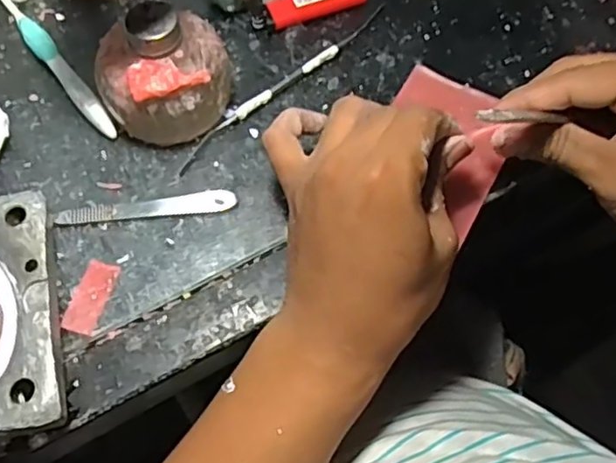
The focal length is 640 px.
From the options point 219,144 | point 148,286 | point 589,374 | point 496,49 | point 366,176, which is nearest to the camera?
point 366,176

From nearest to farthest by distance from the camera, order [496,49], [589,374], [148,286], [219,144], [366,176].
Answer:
[366,176], [148,286], [219,144], [496,49], [589,374]

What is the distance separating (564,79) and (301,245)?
0.494 feet

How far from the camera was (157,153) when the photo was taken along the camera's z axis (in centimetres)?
37.9

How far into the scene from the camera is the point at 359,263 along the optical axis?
28.7cm

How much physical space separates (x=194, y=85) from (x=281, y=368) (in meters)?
0.158

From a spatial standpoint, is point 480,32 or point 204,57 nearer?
point 204,57

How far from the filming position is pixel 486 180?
37.7 cm

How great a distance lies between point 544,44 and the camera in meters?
0.424

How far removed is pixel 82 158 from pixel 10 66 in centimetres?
9.1

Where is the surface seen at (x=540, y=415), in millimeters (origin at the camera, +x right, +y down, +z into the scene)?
(141, 111, 404)

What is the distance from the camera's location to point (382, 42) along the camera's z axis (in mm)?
424

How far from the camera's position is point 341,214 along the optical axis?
0.948 feet

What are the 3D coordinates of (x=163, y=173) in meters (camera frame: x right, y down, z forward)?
(-0.085, -0.034, 0.373)

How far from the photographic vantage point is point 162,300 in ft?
1.120

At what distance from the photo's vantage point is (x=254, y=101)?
0.391 meters

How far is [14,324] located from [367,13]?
0.959ft

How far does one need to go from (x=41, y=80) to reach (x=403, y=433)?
0.989 feet

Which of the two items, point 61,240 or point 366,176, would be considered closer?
point 366,176

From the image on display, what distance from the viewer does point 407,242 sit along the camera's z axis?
284 mm

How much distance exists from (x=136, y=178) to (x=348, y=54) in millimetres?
159

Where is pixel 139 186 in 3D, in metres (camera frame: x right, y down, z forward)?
(-0.098, -0.026, 0.369)

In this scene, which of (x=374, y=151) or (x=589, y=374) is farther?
(x=589, y=374)
